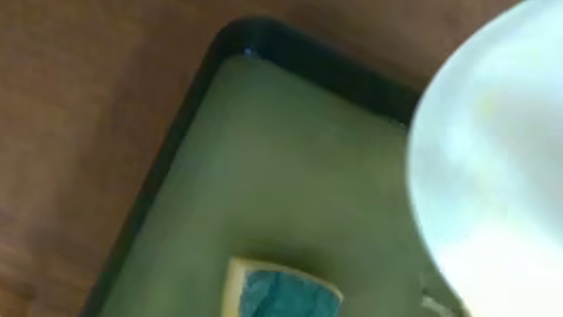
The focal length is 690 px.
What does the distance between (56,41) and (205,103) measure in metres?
0.085

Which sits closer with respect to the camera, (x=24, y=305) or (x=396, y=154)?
(x=24, y=305)

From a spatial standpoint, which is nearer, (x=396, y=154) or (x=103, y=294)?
(x=103, y=294)

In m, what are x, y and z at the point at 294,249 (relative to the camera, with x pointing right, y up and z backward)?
(0.006, -0.047, -0.362)

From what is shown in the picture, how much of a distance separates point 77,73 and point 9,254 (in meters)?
0.097

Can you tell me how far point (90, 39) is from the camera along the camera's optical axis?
0.358 meters

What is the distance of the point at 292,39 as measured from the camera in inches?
13.93

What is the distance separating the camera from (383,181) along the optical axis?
0.378m

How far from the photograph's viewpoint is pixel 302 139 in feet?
1.219

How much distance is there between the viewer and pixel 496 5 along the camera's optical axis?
0.415m

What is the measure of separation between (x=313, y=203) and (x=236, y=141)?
5.2cm

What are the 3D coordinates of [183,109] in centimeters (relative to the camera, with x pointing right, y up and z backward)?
(-4.9, 2.5, -34.3)

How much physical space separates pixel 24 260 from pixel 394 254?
7.45 inches

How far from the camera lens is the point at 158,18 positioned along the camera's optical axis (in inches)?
14.50

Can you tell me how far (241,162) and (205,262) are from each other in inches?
2.14

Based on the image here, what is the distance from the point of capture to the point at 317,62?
365mm

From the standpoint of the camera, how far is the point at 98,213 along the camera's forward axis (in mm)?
346

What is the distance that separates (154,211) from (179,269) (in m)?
0.031

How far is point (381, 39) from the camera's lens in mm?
395

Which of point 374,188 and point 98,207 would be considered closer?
point 98,207

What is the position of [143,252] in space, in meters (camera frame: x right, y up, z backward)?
(-0.069, -0.046, -0.345)
